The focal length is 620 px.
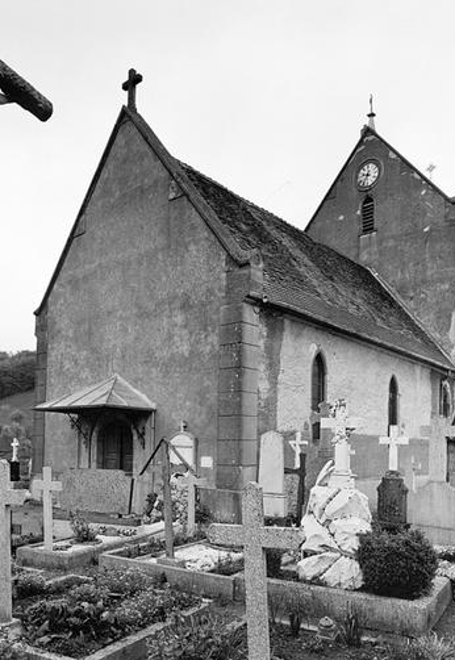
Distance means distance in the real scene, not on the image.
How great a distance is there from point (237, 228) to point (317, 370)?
4.67m

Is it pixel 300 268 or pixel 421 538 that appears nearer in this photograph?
pixel 421 538

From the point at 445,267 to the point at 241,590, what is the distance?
68.3 ft

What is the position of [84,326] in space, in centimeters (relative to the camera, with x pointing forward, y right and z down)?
(1881, -431, -10)

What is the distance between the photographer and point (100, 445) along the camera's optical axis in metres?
17.7

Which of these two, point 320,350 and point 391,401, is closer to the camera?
point 320,350

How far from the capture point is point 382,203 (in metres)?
28.1

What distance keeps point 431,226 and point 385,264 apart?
8.54 ft

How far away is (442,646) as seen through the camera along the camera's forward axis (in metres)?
5.39

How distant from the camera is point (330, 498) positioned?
944 cm

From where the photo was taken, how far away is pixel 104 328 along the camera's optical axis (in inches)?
715

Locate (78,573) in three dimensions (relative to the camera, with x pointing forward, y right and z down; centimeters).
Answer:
(956, -227, 371)

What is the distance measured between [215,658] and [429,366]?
20206 millimetres

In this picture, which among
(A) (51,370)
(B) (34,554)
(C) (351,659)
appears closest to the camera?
(C) (351,659)

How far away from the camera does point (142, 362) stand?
55.3 ft

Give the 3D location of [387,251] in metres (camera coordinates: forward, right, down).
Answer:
(27.70, 7.21, -3.53)

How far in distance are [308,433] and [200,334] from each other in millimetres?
4118

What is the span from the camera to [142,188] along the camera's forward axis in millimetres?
17657

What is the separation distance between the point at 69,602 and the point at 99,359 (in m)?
11.8

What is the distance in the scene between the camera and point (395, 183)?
27684 mm

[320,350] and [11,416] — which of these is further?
[11,416]

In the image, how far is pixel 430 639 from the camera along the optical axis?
6.21m

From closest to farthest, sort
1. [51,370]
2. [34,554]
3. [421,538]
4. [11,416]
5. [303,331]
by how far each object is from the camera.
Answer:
[421,538] < [34,554] < [303,331] < [51,370] < [11,416]
